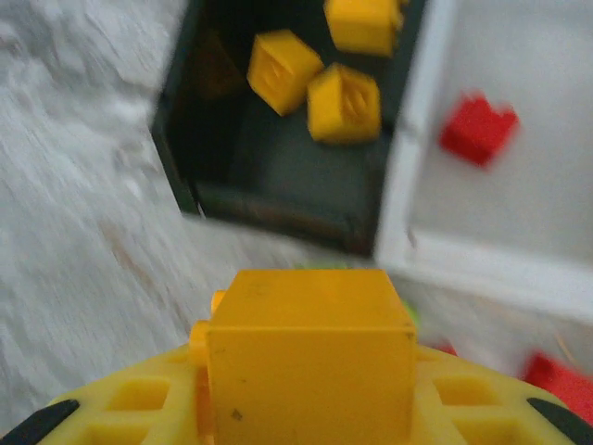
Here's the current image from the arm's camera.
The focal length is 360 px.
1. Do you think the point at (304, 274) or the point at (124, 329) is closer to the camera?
the point at (304, 274)
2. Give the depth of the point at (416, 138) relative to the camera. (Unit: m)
around 0.145 m
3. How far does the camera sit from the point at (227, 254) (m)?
around 0.247 m
